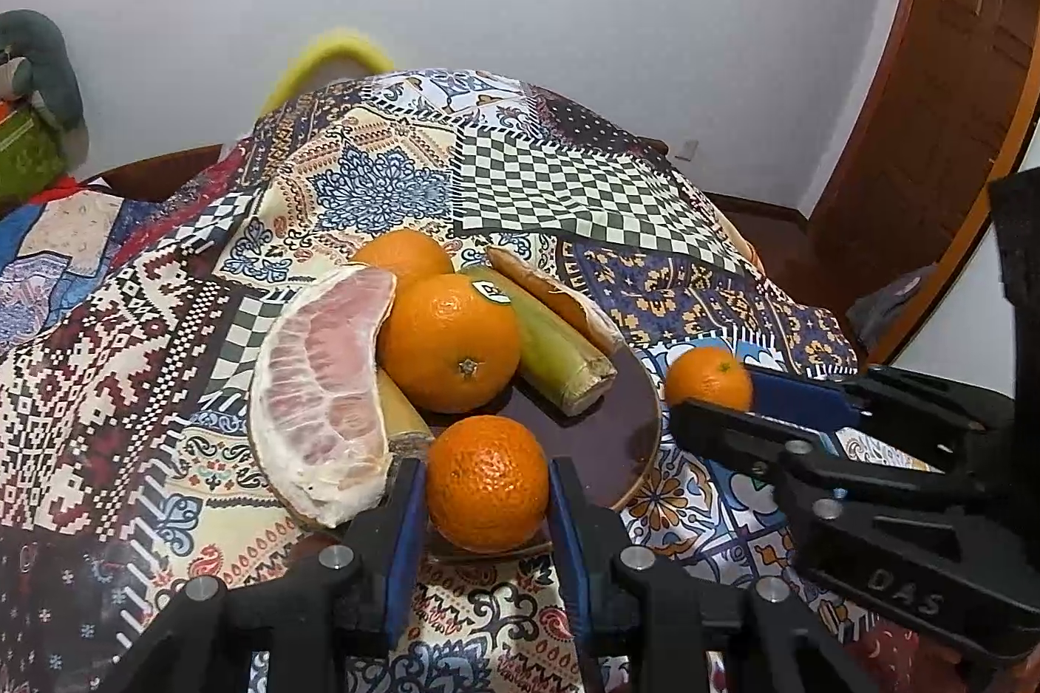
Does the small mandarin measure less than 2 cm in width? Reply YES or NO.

NO

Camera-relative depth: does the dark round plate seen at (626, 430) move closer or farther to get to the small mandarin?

closer

